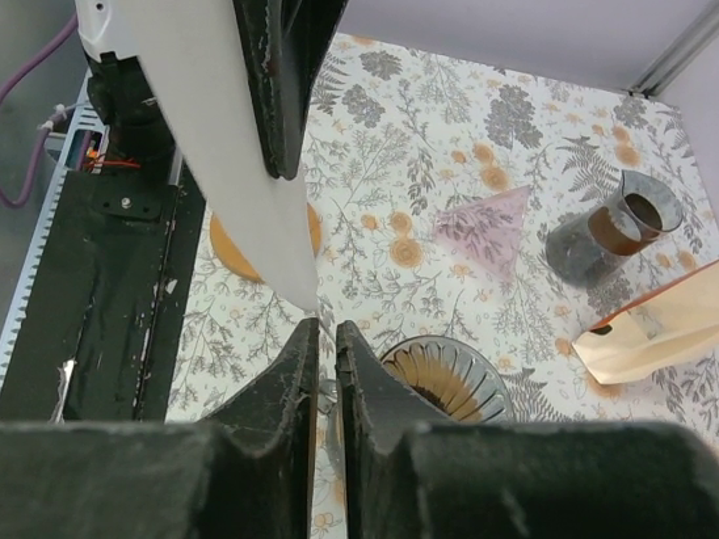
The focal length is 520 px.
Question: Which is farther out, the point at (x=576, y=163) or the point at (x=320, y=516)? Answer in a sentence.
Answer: Of the pair the point at (x=576, y=163) and the point at (x=320, y=516), the one farther out is the point at (x=576, y=163).

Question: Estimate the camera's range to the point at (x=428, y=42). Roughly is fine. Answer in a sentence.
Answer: The camera sees the point at (x=428, y=42) at a depth of 0.83 m.

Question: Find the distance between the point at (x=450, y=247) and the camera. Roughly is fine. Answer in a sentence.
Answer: The camera is separated from the point at (x=450, y=247) by 0.62 m.

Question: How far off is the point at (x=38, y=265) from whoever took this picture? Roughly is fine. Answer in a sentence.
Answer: The camera is separated from the point at (x=38, y=265) by 0.48 m.

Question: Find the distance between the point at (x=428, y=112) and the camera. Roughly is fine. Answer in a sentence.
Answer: From the lens, the point at (x=428, y=112) is about 0.71 m away.

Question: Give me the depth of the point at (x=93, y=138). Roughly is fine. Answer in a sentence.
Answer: Measured from the camera, the point at (x=93, y=138) is 0.56 m away.

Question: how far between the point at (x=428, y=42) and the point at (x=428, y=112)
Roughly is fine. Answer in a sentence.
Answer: Measured in 3D, the distance from the point at (x=428, y=42) to the point at (x=428, y=112) is 0.19 m.

